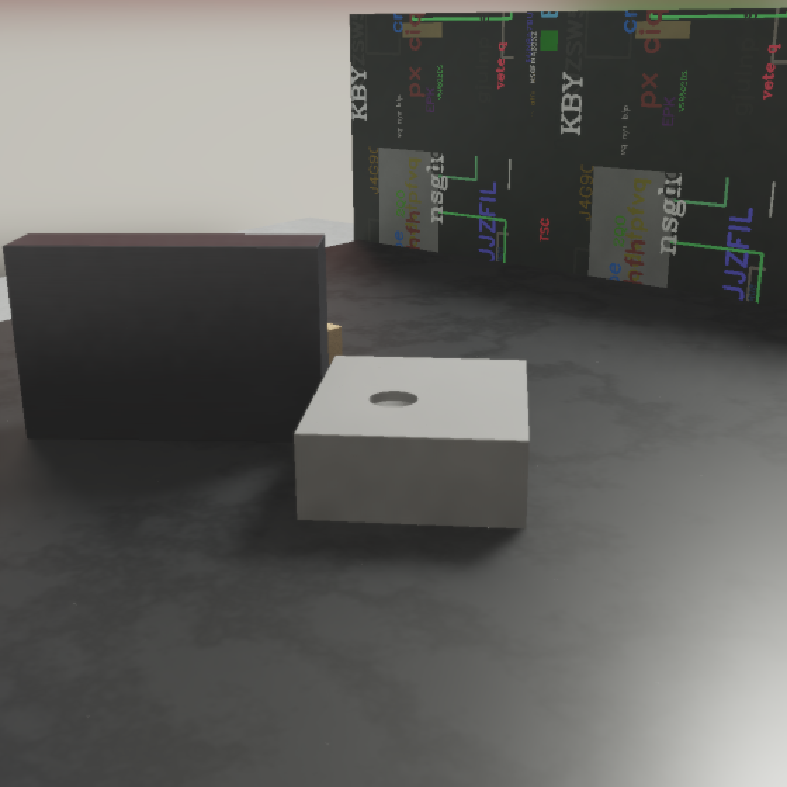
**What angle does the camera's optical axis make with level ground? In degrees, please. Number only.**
19

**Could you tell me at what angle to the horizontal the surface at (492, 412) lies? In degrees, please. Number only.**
0

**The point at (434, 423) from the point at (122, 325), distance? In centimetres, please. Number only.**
21

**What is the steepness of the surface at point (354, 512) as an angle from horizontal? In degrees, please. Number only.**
90

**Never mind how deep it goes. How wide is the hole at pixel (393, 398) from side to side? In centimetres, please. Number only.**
3

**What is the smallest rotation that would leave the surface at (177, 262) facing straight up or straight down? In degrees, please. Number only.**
90

